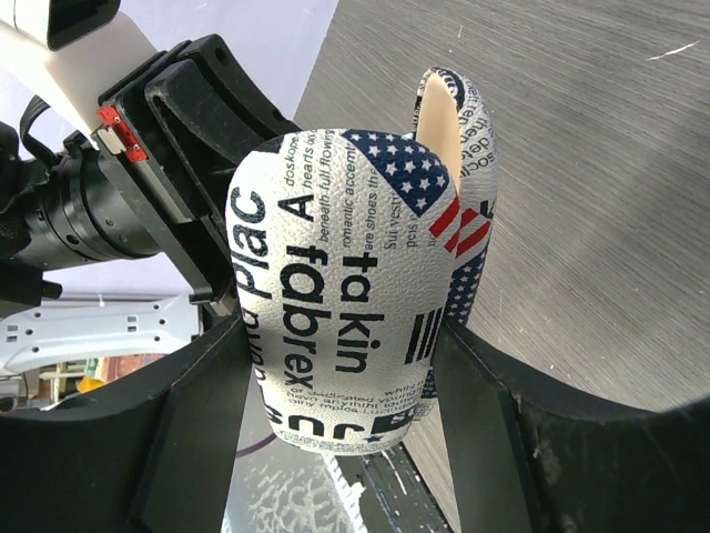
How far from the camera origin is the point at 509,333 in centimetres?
34.1

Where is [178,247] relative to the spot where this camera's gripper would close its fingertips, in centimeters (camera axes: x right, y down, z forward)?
(-6.6, -2.8, 2.3)

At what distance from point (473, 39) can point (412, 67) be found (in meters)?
0.078

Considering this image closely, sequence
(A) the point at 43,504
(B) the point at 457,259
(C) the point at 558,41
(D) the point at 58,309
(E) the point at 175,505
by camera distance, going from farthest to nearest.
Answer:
(D) the point at 58,309 > (C) the point at 558,41 > (B) the point at 457,259 > (E) the point at 175,505 > (A) the point at 43,504

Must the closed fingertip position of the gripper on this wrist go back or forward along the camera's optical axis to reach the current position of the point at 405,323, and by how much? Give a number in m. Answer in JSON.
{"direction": "back", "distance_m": 0.034}

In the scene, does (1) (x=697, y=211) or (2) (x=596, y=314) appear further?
(2) (x=596, y=314)

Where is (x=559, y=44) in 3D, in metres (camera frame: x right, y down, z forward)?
(0.156, -0.168, 0.320)

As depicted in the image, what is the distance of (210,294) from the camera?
18.8 centimetres

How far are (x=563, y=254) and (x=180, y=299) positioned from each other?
1.277 ft

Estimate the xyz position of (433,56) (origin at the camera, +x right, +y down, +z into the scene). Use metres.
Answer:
(0.082, -0.211, 0.424)

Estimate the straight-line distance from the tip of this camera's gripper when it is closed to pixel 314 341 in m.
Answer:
0.029

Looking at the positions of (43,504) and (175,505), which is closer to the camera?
(43,504)

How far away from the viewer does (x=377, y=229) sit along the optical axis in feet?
0.326

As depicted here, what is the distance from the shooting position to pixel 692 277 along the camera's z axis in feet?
0.812

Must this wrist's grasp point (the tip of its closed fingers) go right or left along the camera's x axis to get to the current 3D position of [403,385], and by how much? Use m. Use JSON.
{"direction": "right", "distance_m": 0.018}

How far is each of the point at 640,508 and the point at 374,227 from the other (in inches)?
2.68

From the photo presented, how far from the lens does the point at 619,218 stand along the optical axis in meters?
0.281

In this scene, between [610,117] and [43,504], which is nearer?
[43,504]

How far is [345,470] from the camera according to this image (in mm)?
492

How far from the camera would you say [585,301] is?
0.296 meters

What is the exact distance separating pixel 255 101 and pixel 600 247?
24.1cm

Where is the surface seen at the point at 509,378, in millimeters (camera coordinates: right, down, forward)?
(32, 21, 88)

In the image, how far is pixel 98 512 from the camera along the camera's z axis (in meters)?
0.062

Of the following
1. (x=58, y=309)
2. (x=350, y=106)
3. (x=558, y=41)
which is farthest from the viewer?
(x=350, y=106)

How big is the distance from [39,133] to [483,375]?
0.650 metres

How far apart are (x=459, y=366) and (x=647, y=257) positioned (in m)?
0.223

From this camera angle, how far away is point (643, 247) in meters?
0.269
